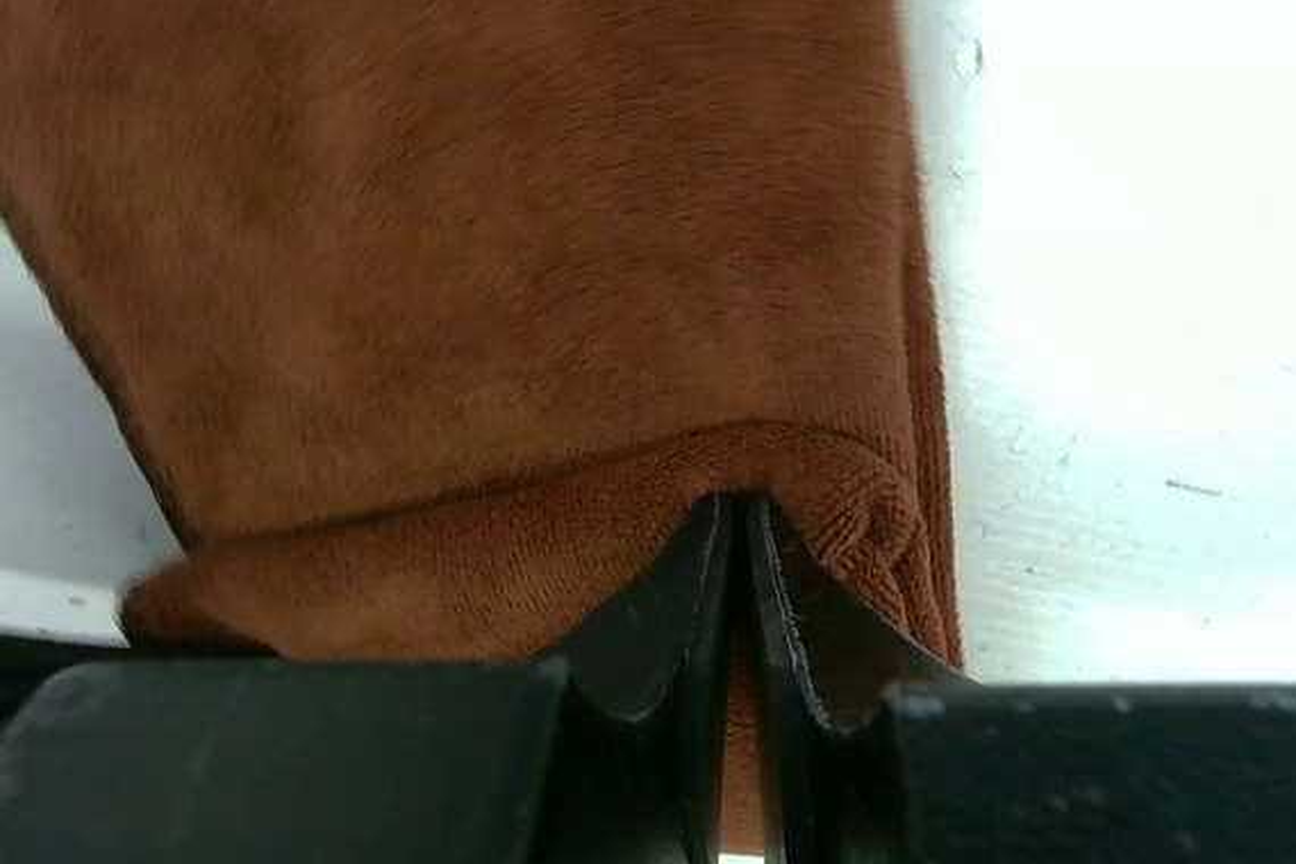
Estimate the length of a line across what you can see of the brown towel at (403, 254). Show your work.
Actual size ≈ 14.6 cm
Edge pixels: (23, 254), (924, 254)
Size in pixels = 924 - 23 = 901 px
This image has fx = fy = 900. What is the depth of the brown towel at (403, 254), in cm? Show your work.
Depth = focal length · actual size / size in pixels = 900 · 14.6 / 901 = 14.6 cm
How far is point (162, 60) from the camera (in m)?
0.13
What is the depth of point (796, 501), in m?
0.14
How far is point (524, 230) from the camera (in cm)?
13.3
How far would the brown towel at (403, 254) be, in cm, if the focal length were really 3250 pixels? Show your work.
Depth = focal length · actual size / size in pixels = 3250 · 14.6 / 901 = 52.7 cm
